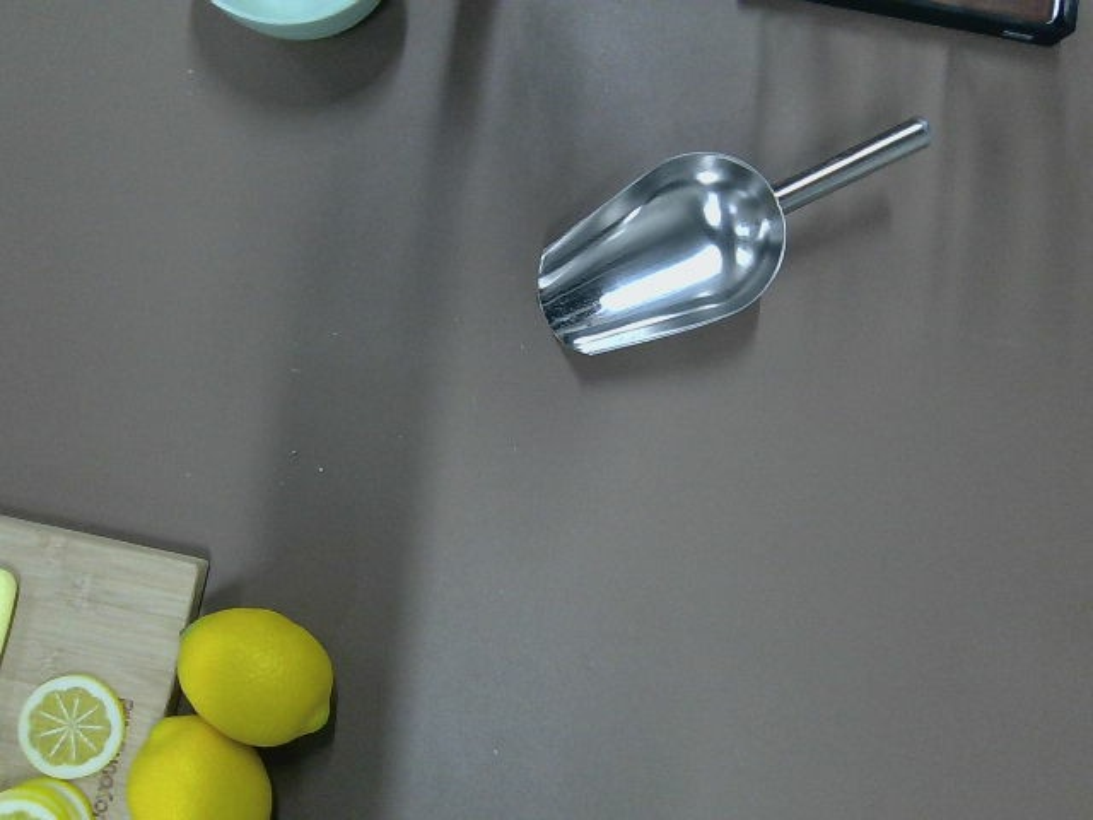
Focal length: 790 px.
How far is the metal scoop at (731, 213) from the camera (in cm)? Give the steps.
Actual size: about 8.7 cm
Edges: (691, 153), (774, 277)
Size in pixels = sqrt((774 - 691)^2 + (277 - 153)^2) = 149 px
Distance from the camera = focal length * actual size / size in pixels = 790 * 8.7 / 149 = 46.1 cm
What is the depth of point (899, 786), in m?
0.481
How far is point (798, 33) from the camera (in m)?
0.508
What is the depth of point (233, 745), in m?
0.432
